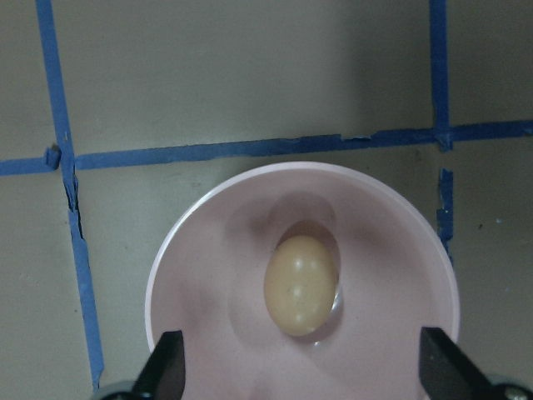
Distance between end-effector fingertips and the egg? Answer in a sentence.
From the end effector fingertips to the egg it is 58 mm.

